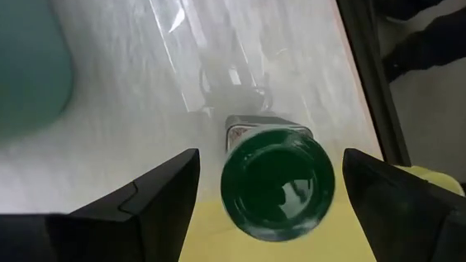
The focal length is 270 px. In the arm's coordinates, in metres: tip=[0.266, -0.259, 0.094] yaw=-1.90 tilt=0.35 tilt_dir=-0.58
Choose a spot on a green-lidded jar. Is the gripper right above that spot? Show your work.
Green-lidded jar: pixel (278, 181)
Going straight down, the gripper lands at: (274, 162)
Gap right in the image ≈ 0.000 m
Gap up in the image ≈ -0.005 m
Image right, in the arm's axes = (cos(yaw), sin(yaw)) = (cos(-1.90), sin(-1.90)) = (-0.323, -0.946)
Image up, in the arm's axes = (-sin(yaw), cos(yaw)) = (0.946, -0.323)
Move = gap right × image right + gap up × image up = 0.000 × (-0.323, -0.946) + (-0.005) × (0.946, -0.323) = (-0.005, 0.002) m
Target = tip + move = (0.266, -0.259) + (-0.005, 0.002) = (0.261, -0.257) m
Distance to move = √((-0.005)² + 0.002²) = 0.005 m
Lined up (within 0.02 m)? 0.005 < 0.02, so yes
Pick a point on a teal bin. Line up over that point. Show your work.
Teal bin: pixel (21, 55)
Going straight down, the gripper lands at: (274, 162)
Gap right in the image ≈ -0.167 m
Gap up in the image ≈ 0.062 m
Image right, in the arm's axes = (cos(yaw), sin(yaw)) = (cos(-1.90), sin(-1.90)) = (-0.323, -0.946)
Image up, in the arm's axes = (-sin(yaw), cos(yaw)) = (0.946, -0.323)
Move = gap right × image right + gap up × image up = -0.167 × (-0.323, -0.946) + 0.062 × (0.946, -0.323) = (0.113, 0.138) m
Target = tip + move = (0.266, -0.259) + (0.113, 0.138) = (0.379, -0.121) m
Distance to move = √(0.113² + 0.138²) = 0.178 m
Lined up already (within 0.02 m)? 0.178 ≥ 0.02, so no
